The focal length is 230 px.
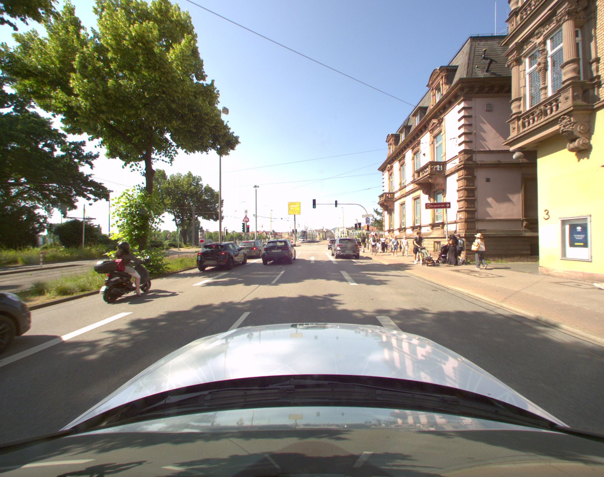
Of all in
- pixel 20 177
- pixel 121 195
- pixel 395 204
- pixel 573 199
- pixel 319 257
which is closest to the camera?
pixel 573 199

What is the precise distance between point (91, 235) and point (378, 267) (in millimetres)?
38243

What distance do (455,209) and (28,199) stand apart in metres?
58.4

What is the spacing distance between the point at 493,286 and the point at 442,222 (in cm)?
947

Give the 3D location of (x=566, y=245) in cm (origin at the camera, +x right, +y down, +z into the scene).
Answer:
(913, 28, 794)

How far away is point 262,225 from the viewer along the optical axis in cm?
6498

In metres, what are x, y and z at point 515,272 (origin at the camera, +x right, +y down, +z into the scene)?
(8.33, 1.38, 9.01)

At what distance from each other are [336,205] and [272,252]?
17306 mm

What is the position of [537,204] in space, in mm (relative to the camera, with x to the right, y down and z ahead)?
(8920, -1249, 8701)

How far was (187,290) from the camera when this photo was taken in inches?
275

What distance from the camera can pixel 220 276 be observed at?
9.69 metres

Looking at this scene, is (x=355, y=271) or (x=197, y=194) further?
(x=197, y=194)

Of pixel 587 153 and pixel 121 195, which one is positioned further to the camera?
pixel 121 195

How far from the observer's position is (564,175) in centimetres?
781

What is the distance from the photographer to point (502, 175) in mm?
13023

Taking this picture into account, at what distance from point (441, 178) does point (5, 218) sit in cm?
3494

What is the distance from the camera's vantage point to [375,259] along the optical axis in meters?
16.1

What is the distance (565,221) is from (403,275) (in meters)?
5.69

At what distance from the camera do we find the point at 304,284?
24.1 ft

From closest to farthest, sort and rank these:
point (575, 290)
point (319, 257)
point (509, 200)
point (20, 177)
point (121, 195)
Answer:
point (575, 290)
point (121, 195)
point (509, 200)
point (319, 257)
point (20, 177)

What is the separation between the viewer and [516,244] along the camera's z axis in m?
12.9

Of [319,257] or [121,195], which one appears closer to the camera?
[121,195]

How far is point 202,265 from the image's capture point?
37.5 ft
